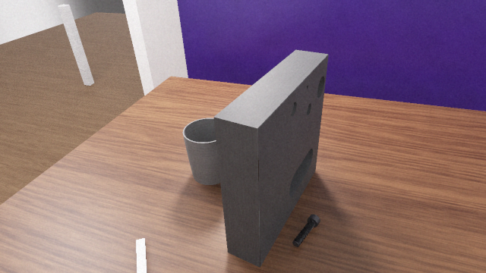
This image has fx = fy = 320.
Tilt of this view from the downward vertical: 56°
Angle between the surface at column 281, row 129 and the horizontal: 90°
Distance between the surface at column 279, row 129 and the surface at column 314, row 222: 17.3 centimeters
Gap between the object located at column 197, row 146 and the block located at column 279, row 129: 7.2 centimeters
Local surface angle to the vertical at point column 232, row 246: 0°
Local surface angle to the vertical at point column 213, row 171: 4°
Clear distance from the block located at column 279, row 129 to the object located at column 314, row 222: 2.3 centimeters
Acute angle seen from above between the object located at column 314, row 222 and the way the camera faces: 40°
